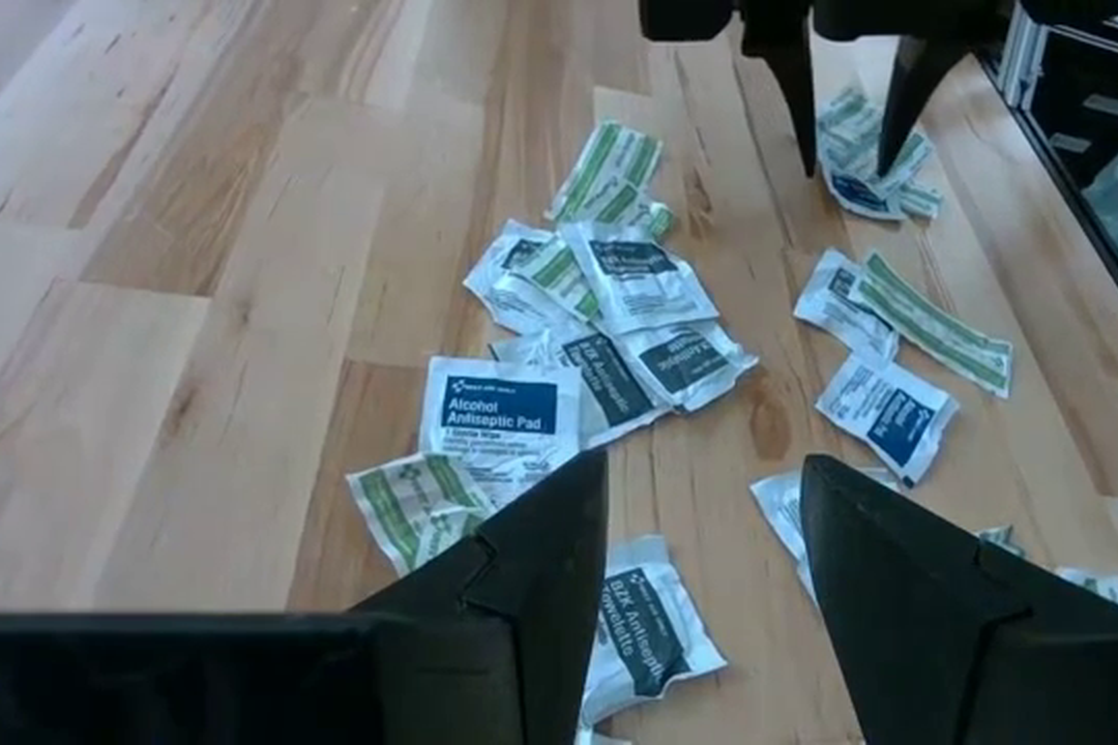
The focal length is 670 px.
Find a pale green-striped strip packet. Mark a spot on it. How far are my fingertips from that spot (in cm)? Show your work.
Where the fingertips would meet: at (714, 494), depth ≈ 11.0 cm
Pale green-striped strip packet: at (972, 352), depth ≈ 31.6 cm
Forward = object depth − fingertip depth = 31.6 − 11.0 = 20.6 cm
Right of the fingertips ≈ 14.1 cm
Down from the fingertips ≈ -3.1 cm
Distance = √(forward² + right² + down²) = √(20.6² + 14.1² + (-3.1)²) = 25.2 cm
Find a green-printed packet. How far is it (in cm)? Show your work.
Pixel: (421, 497)
Edge pixels: (370, 529), (464, 468)
Apparent size = √((464 − 370)² + (529 − 468)²) = 112 px
Physical size ≈ 3.1 cm
Depth = focal length × physical size / apparent size = 670 × 3.1 / 112 = 18.5 cm
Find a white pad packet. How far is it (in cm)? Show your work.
Pixel: (497, 406)
Edge pixels: (420, 427), (579, 443)
Apparent size = √((579 − 420)² + (443 − 427)²) = 160 px
Physical size ≈ 5.1 cm
Depth = focal length × physical size / apparent size = 670 × 5.1 / 160 = 21.4 cm
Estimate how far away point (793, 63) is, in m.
0.288
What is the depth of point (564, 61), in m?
0.360
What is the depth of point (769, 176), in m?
0.353
